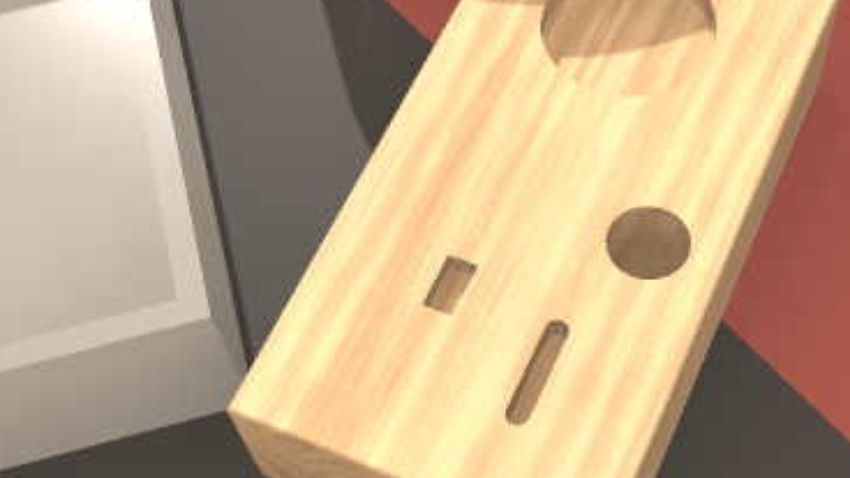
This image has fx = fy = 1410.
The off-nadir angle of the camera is 31°.
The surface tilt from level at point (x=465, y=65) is 0°.
